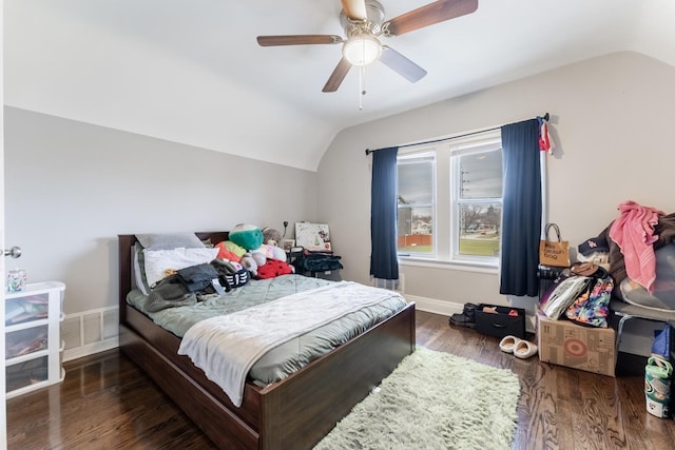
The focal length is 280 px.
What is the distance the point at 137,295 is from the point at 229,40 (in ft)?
7.46

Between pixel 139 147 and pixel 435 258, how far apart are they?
3475 mm

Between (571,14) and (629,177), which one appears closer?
(571,14)

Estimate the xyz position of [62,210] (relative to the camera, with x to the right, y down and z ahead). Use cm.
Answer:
(-229, -12, 235)

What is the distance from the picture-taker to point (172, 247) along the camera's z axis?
2711mm

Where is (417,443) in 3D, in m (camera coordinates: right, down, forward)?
(0.41, 1.13, 1.46)

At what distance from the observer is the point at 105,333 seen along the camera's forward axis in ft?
8.41

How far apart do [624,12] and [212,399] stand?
3591 mm

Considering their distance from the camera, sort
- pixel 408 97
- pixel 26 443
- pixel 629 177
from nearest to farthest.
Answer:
1. pixel 26 443
2. pixel 629 177
3. pixel 408 97

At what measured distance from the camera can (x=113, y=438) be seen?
1.52 metres

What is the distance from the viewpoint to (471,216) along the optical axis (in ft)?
11.0

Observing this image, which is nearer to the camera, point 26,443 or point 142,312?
point 26,443

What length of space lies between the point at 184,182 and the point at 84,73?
1.19 meters

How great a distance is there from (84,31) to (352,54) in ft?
6.30

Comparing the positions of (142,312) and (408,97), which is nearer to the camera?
(142,312)

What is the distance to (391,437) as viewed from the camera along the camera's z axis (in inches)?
58.6

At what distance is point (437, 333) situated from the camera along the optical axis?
2.86m

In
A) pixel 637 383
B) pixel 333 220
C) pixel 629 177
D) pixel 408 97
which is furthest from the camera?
pixel 333 220

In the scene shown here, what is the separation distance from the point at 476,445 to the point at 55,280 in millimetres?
3224

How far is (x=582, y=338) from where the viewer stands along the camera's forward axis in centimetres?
214

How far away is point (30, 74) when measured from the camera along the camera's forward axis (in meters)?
2.08

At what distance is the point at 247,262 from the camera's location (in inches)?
118

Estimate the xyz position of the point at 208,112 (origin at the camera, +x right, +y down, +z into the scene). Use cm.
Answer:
(-140, -122, 304)
